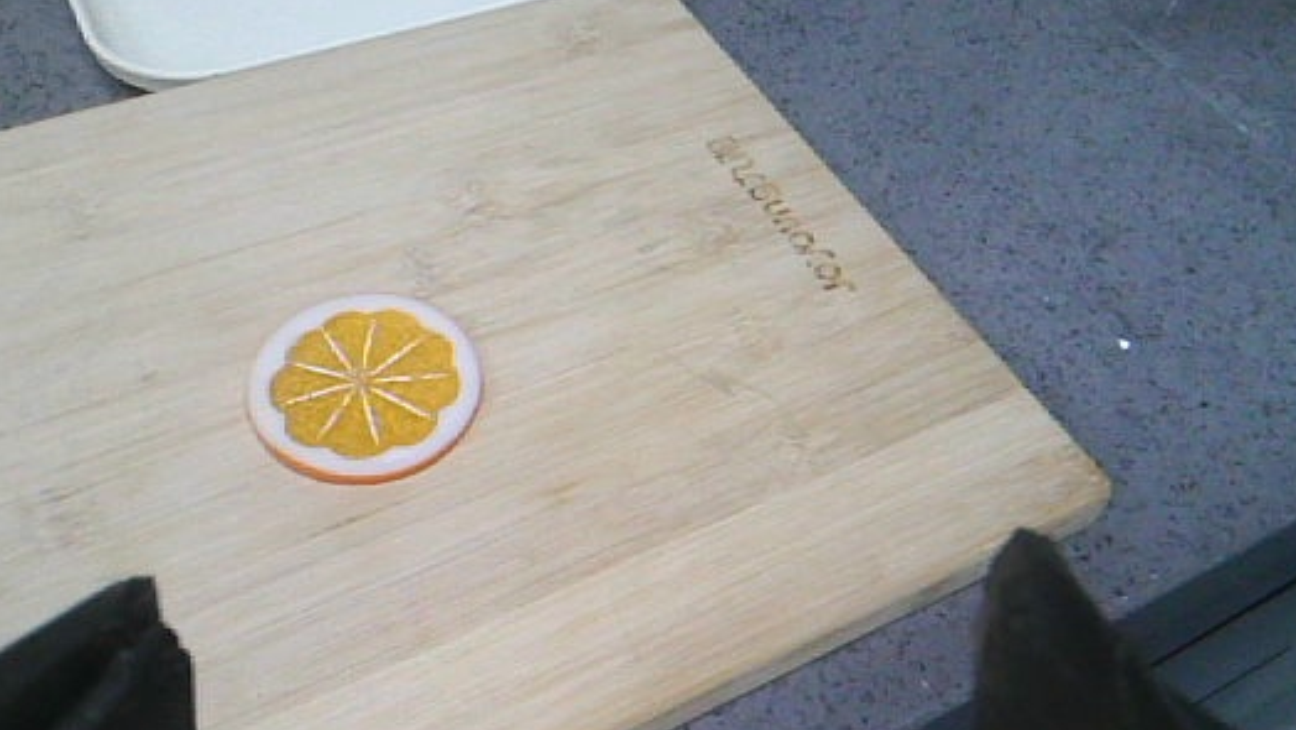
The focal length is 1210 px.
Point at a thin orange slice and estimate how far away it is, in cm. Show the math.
Pixel: (369, 379)
Edges: (251, 388), (481, 388)
Size in the image = 481 − 251 = 230 px
Real size ≈ 5.6 cm
Distance from the camera = focal length × real size / size in the image = 1210 × 5.6 / 230 = 29.5 cm
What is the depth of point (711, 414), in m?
0.310
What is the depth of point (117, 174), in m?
0.344
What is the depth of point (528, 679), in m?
0.265
